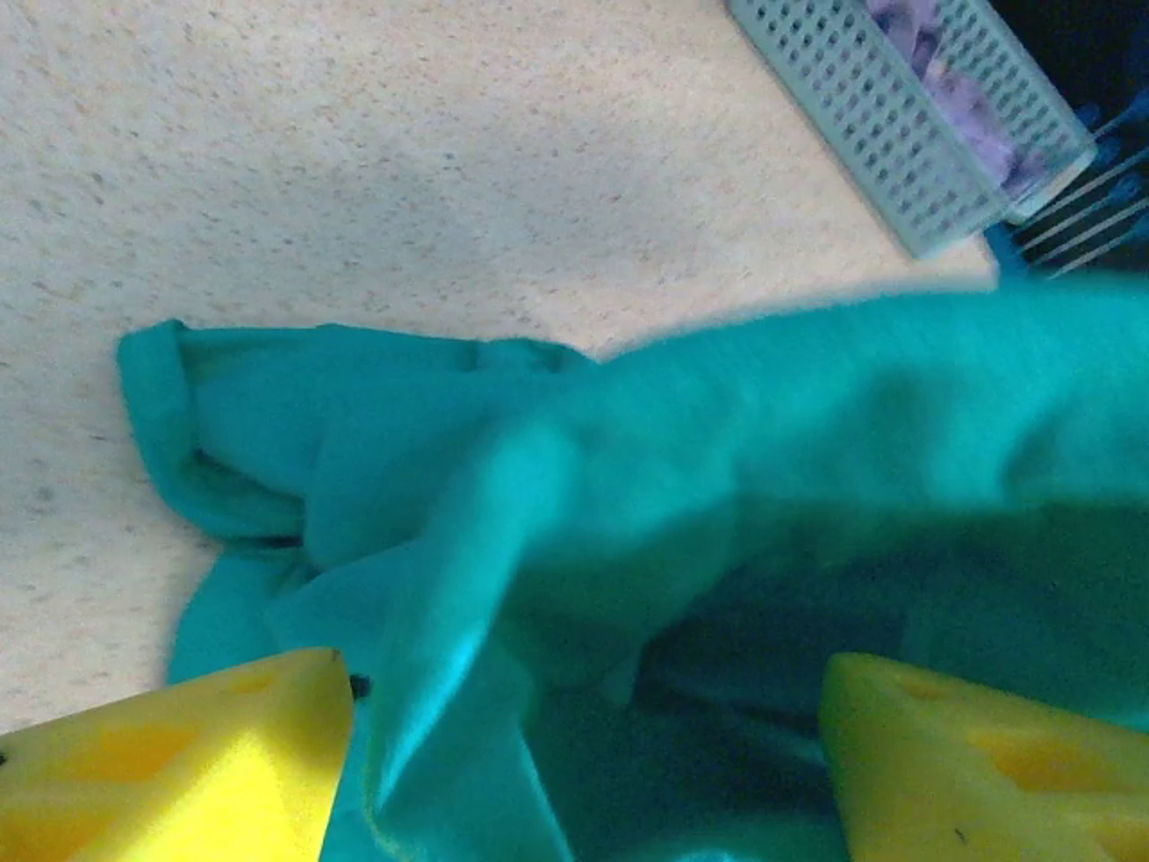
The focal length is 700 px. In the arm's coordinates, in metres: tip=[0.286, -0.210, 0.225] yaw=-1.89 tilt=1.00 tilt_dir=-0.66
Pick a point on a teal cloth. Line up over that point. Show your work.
Teal cloth: pixel (911, 474)
Where the gripper would land: (333, 730)
Error right in the image ~ 0.013 m
Error up in the image ~ 0.017 m
Image right, in the arm's axes = (cos(yaw), sin(yaw)) = (cos(-1.89), sin(-1.89)) = (-0.314, -0.949)
Image up, in the arm's axes = (-sin(yaw), cos(yaw)) = (0.949, -0.314)
Move = error right * image right + error up * image up = 0.013 * (-0.314, -0.949) + 0.017 * (0.949, -0.314) = (0.012, -0.018) m
Target = tip + move = (0.286, -0.210) + (0.012, -0.018) = (0.298, -0.228) m
Length of the move = sqrt(0.012**2 + (-0.018)**2) = 0.022 m
Lined up to begin with (within 0.02 m)? 0.022 >= 0.02, so no
